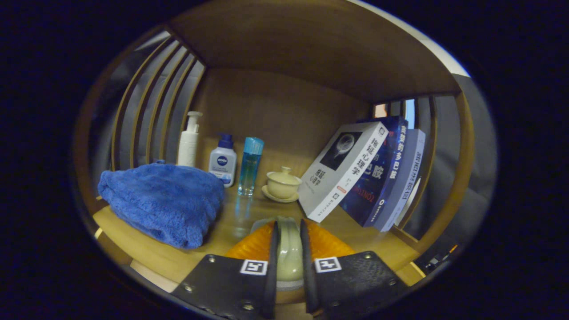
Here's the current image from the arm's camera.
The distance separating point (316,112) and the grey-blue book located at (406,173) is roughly two hundred ninety-four millimetres.
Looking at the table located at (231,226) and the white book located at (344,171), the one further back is the white book.
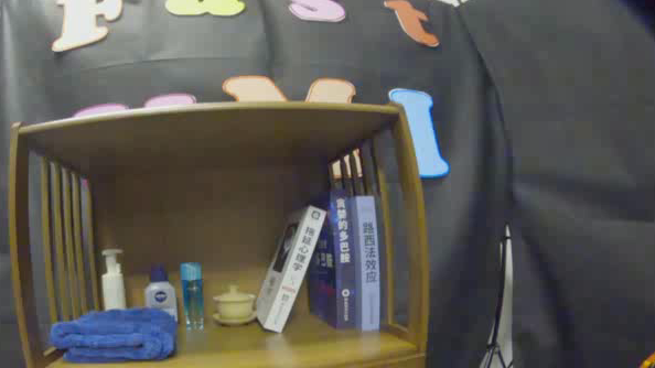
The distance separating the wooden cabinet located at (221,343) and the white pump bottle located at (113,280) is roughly two hundred seventy-five millimetres.
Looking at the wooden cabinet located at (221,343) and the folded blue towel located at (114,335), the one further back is the wooden cabinet.
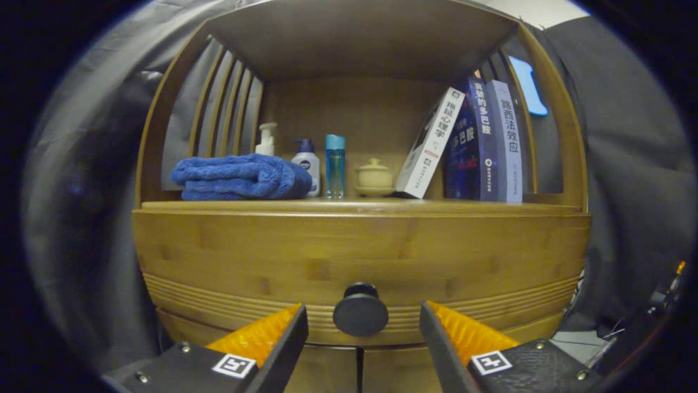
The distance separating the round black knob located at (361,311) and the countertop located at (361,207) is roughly eighty-nine millimetres.
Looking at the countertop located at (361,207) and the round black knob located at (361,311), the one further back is the countertop.
